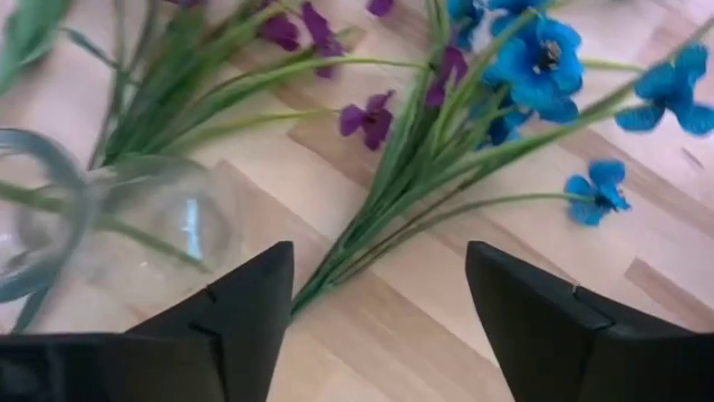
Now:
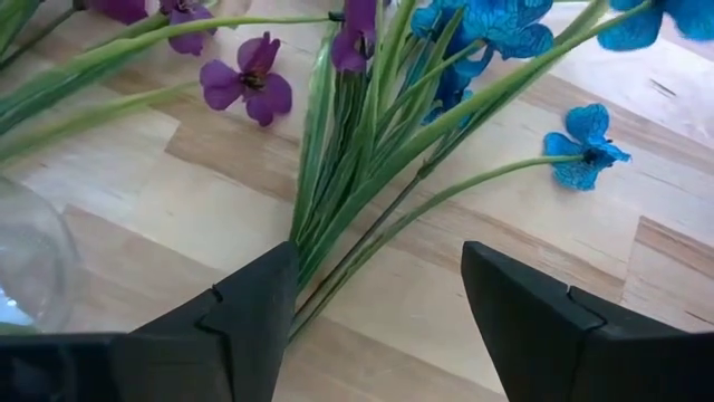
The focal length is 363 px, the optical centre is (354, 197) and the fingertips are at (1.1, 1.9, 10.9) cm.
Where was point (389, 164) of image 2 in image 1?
[439, 176]
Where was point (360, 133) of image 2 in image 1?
[423, 152]
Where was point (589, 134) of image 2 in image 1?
[604, 183]
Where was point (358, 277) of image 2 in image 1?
[400, 249]
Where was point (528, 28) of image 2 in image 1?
[560, 103]
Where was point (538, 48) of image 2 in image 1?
[566, 116]
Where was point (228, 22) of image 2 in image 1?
[355, 60]
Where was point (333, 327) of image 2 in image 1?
[375, 279]
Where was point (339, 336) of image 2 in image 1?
[378, 287]
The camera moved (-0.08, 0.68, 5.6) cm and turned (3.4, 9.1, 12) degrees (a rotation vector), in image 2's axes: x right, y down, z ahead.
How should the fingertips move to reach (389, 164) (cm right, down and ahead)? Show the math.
Match in image 1: (439, 176)
Lens distortion: small
Corrected for the turn = (439, 176) rotated by (-3.4, -9.1, -12) degrees = (376, 187)
Parallax in y = 187 - 164 = 23 px
Pixels from centre = 187 - 197 = -10 px
Depth = (focal length · move down - pixels from centre · move ahead) / parallax = (363 · 0.68 - (-10) · 5.6) / 23 = (246.84 - (-56)) / 23 = 302.84 / 23 = 13.2 cm
Right of the camera = (x - centre x) · depth / focal length = (389 - 354) · 13.2 / 363 = 1.3 cm
Down from the camera = (y - centre y) · depth / focal length = (164 - 197) · 13.2 / 363 = -1.2 cm
Offset = (right, down, depth) - fingertips = (1.3, -1.2, 13.2) - (1.1, 1.9, 10.9) = (0.2, -3.1, 2.3) cm
Between the fingers? no
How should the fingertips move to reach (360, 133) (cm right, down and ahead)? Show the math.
Match in image 1: (423, 152)
Lens distortion: small
Corrected for the turn = (423, 152) rotated by (-3.4, -9.1, -12) degrees = (356, 167)
Parallax in y = 167 - 133 = 34 px
Pixels from centre = 167 - 197 = -30 px
Depth = (focal length · move down - pixels from centre · move ahead) / parallax = (363 · 0.68 - (-30) · 5.6) / 34 = (246.84 - (-168)) / 34 = 414.84 / 34 = 12.2 cm
Right of the camera = (x - centre x) · depth / focal length = (360 - 354) · 12.2 / 363 = 0.2 cm
Down from the camera = (y - centre y) · depth / focal length = (133 - 197) · 12.2 / 363 = -2.2 cm
Offset = (right, down, depth) - fingertips = (0.2, -2.2, 12.2) - (1.1, 1.9, 10.9) = (-0.9, -4.1, 1.3) cm
Between the fingers? no
